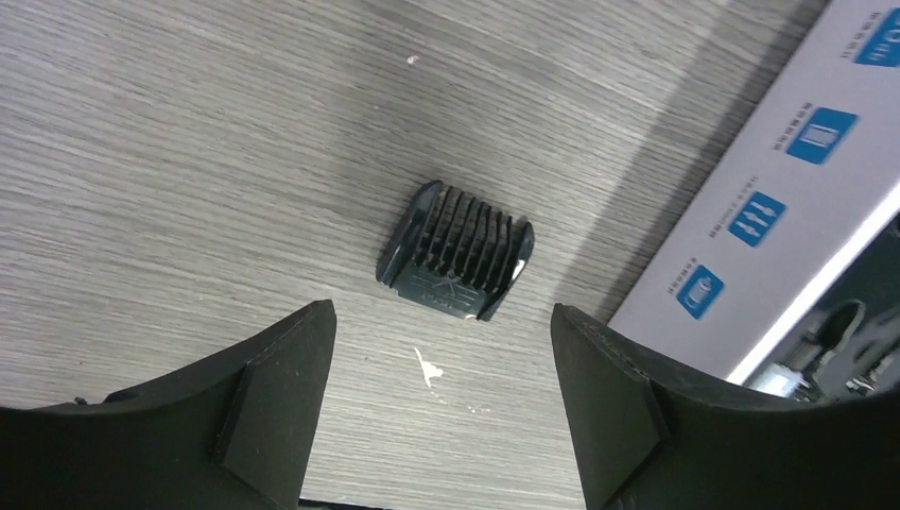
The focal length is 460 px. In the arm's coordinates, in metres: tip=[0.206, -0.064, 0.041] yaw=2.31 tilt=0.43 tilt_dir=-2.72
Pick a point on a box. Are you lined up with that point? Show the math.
Box: at (795, 204)
Going straight down, the gripper lands at: (433, 282)
Gap right in the image ≈ 0.106 m
Gap up in the image ≈ 0.037 m
Image right, in the arm's axes = (cos(yaw), sin(yaw)) = (cos(2.31), sin(2.31)) = (-0.674, 0.739)
Image up, in the arm's axes = (-sin(yaw), cos(yaw)) = (-0.739, -0.674)
Move = gap right × image right + gap up × image up = 0.106 × (-0.674, 0.739) + 0.037 × (-0.739, -0.674) = (-0.099, 0.053) m
New position = tip + move = (0.206, -0.064) + (-0.099, 0.053) = (0.107, -0.011) m
Distance to move = √((-0.099)² + 0.053²) = 0.112 m
Lined up (within 0.02 m)? 0.112 ≥ 0.02, so no
